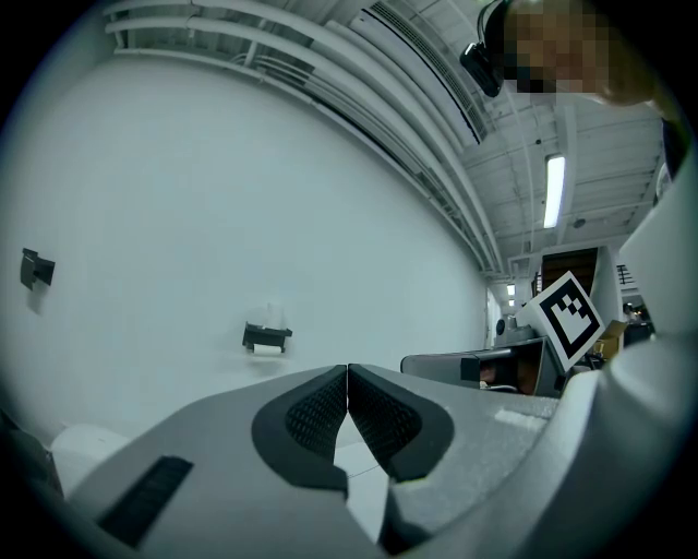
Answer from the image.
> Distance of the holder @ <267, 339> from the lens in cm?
62.1
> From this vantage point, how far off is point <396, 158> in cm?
141.3
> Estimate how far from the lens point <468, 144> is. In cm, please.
106.7
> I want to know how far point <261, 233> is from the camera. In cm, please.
68.5
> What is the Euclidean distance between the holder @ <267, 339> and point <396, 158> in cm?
185.5
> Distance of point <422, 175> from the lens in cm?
156.4
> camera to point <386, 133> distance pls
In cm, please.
114.3
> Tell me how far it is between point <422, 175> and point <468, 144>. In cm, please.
58.2
